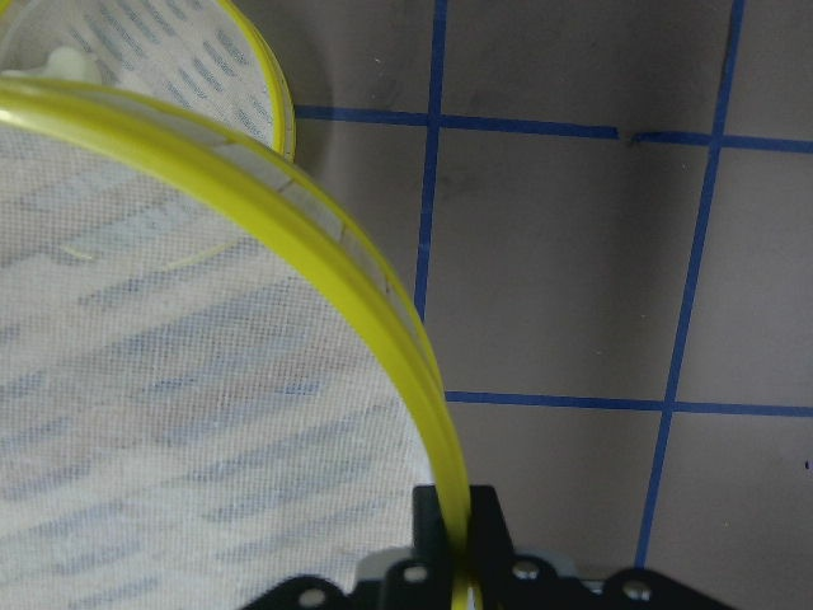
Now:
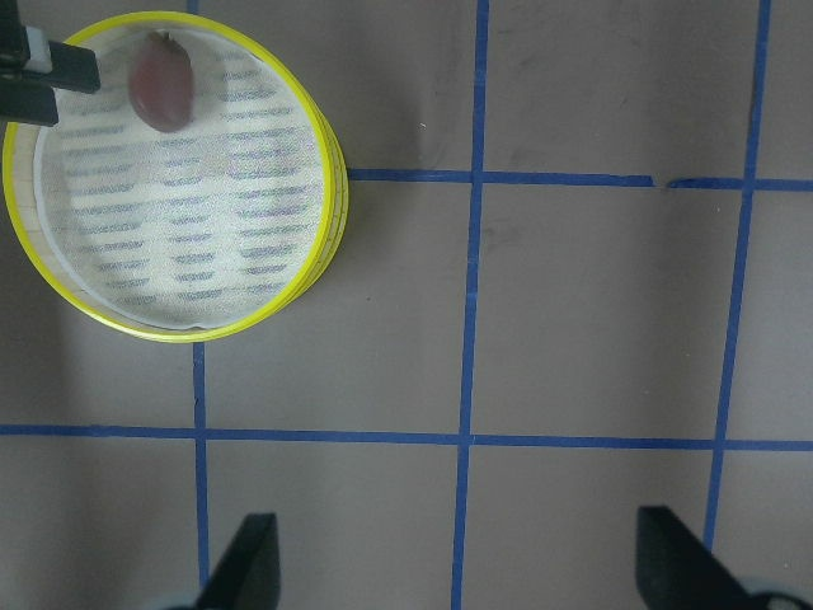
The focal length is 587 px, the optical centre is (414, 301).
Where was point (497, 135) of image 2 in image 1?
[456, 75]
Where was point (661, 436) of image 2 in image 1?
[611, 396]
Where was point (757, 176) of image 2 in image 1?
[726, 132]
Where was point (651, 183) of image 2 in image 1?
[616, 135]
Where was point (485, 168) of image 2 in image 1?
[443, 111]
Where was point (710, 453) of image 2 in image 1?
[659, 414]
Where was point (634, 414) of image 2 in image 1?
[586, 374]
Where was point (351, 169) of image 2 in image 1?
[297, 106]
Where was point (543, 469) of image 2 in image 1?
[491, 427]
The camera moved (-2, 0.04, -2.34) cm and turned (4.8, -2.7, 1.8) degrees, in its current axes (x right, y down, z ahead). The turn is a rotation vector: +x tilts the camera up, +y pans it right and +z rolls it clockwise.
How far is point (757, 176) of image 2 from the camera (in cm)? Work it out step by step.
In image 1: (726, 132)
Lens distortion: small
Corrected for the turn = (726, 132) rotated by (-4.8, 2.7, -1.8) degrees = (750, 170)
Disparity in x = 750 - 757 = -7 px, too small to triangulate
Estimated depth: about 50.6 cm
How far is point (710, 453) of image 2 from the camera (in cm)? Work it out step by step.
In image 1: (659, 414)
Lens distortion: small
Corrected for the turn = (659, 414) rotated by (-4.8, 2.7, -1.8) degrees = (702, 460)
Disparity in x = 702 - 710 = -8 px, too small to triangulate
Estimated depth: about 54.6 cm
